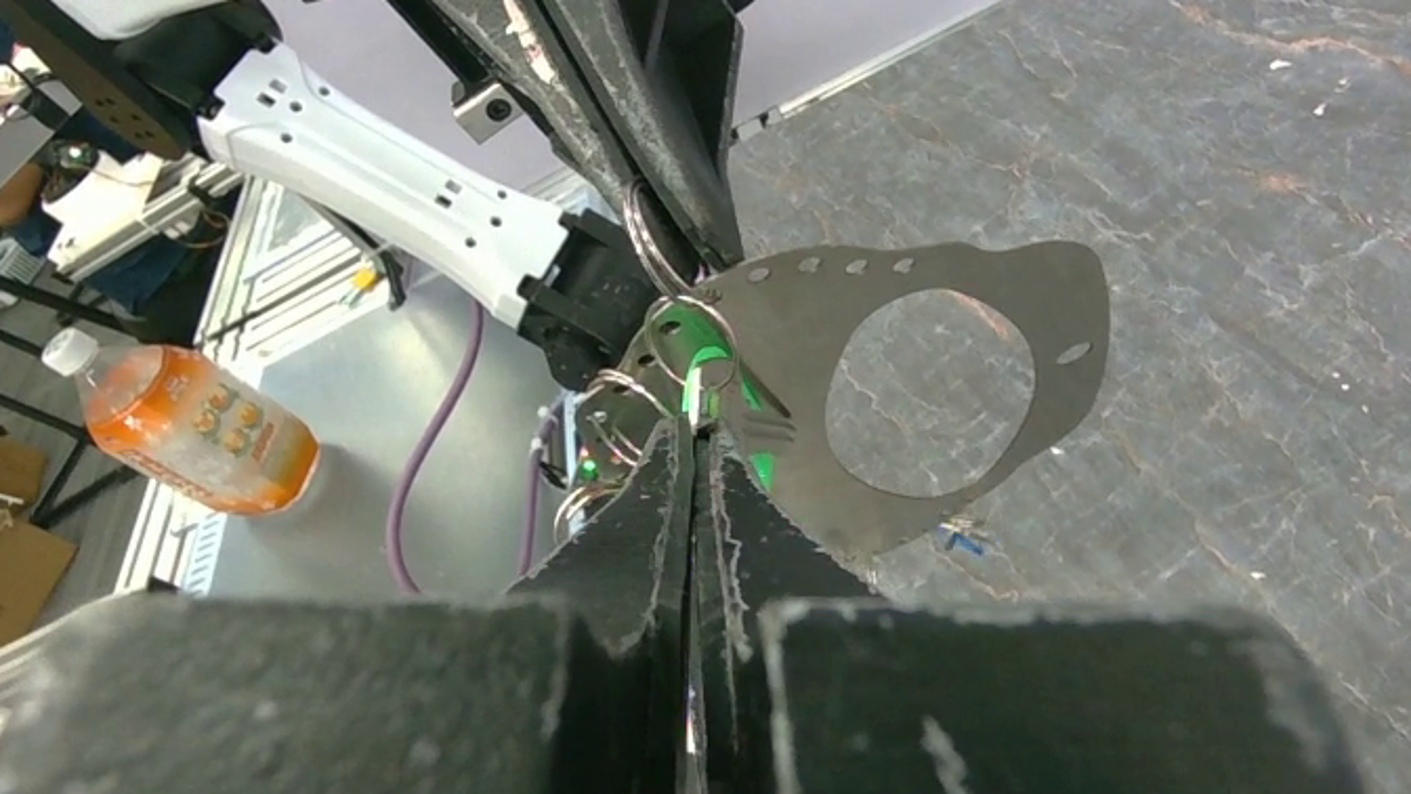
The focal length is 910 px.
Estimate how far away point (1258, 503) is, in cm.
40.9
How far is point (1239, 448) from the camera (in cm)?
42.6
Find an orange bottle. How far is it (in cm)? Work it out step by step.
Position in the image: (181, 421)
Opposite edges: (147, 472), (206, 359)
Size in pixels = sqrt((206 - 147)^2 + (472 - 359)^2) = 127 px
Real size: about 9.1 cm
Depth = focal length * real size / size in pixels = 910 * 9.1 / 127 = 65.2 cm
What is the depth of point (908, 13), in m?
0.78
